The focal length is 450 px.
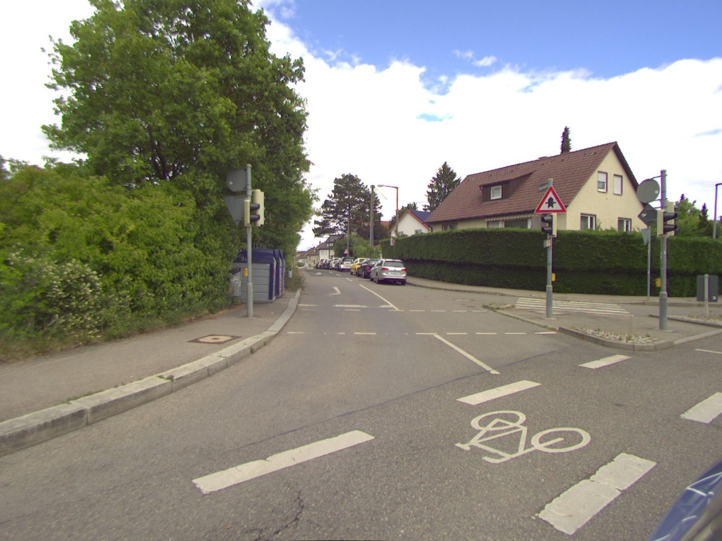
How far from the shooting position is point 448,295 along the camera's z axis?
1866 centimetres

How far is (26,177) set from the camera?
315 inches

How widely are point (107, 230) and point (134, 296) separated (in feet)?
4.25

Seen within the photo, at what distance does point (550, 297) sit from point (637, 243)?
541 centimetres

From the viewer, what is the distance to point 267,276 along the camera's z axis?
46.6 feet

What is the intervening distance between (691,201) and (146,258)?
80862 millimetres

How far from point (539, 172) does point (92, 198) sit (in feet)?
106

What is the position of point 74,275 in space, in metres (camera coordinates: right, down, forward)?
(-4.49, 0.08, 6.82)

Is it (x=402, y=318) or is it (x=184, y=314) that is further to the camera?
(x=402, y=318)

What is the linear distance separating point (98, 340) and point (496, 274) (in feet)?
67.0

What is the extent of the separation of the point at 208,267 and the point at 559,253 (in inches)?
690

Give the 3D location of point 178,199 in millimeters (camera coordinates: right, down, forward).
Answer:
(-4234, -1584, 10194)

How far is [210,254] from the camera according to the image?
11060mm

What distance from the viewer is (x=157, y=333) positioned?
787cm

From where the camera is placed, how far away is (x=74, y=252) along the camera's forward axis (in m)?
7.18

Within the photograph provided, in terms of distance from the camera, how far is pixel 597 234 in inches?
856

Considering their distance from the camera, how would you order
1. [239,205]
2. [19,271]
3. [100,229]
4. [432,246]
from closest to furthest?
[19,271], [100,229], [239,205], [432,246]

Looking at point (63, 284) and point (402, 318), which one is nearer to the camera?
point (63, 284)

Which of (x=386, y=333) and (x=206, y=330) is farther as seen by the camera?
(x=386, y=333)

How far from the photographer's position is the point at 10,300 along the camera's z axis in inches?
239

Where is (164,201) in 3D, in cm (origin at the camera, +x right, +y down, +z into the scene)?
(-395, -134, 883)

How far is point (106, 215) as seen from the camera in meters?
7.86

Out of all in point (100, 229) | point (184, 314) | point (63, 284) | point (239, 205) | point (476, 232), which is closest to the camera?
point (63, 284)
